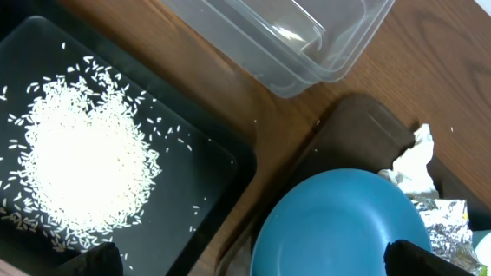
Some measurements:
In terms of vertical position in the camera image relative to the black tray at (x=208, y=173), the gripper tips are further down.
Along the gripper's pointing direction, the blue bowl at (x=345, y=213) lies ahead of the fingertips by 7.5 inches.
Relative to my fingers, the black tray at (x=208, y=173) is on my left.
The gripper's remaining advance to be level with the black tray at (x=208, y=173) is 7.2 inches.
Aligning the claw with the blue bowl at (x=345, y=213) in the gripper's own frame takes 4.2 inches right and 5.0 inches down.
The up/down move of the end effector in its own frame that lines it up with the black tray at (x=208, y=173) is 2.8 inches down.
